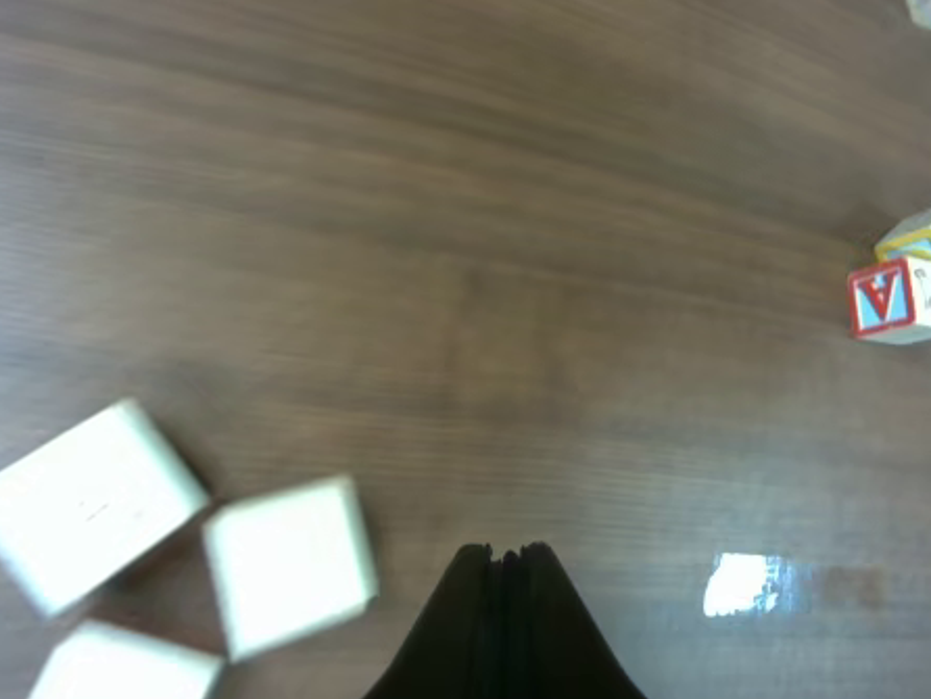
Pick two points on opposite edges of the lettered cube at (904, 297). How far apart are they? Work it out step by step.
Actual span ≈ 3.6 cm
Opposite edges: (901, 259), (908, 343)
Span in the image = √((908 - 901)² + (343 - 259)²) = 84 px
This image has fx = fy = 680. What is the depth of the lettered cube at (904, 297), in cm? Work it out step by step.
Distance = focal length × actual span / span in the image = 680 × 3.6 / 84 = 29.1 cm
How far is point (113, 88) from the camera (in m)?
0.186
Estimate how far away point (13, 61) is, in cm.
17.6
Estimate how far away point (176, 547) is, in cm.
16.8
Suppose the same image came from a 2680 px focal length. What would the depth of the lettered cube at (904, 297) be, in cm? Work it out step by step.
Distance = focal length × actual span / span in the image = 2680 × 3.6 / 84 = 114.9 cm
